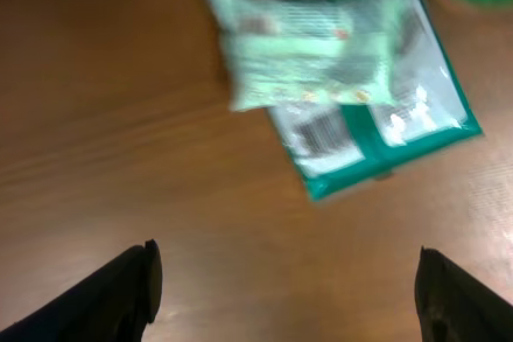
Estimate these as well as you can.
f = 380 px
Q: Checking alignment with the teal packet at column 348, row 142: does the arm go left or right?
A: right
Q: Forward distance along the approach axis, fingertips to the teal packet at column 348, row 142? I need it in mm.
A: about 191 millimetres
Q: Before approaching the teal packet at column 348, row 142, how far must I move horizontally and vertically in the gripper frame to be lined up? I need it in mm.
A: right by 52 millimetres and down by 59 millimetres
